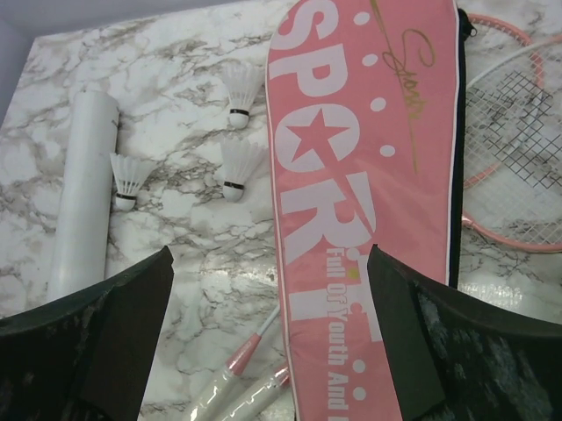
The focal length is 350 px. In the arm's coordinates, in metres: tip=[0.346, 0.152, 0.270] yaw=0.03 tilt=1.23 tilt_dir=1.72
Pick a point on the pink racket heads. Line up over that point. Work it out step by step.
Pink racket heads: at (518, 149)
Going straight down, the gripper lands at: (345, 299)
Error right in the image ≈ 0.190 m
Error up in the image ≈ 0.151 m
Image right, in the arm's axes = (cos(yaw), sin(yaw)) = (cos(0.03), sin(0.03)) = (1.000, 0.030)
Image up, in the arm's axes = (-sin(yaw), cos(yaw)) = (-0.030, 1.000)
Move = error right × image right + error up × image up = 0.190 × (1.000, 0.030) + 0.151 × (-0.030, 1.000) = (0.185, 0.157) m
New position = tip + move = (0.346, 0.152) + (0.185, 0.157) = (0.531, 0.309) m
Distance to move = √(0.185² + 0.157²) = 0.243 m
Already lined up (within 0.02 m)? 0.243 ≥ 0.02, so no
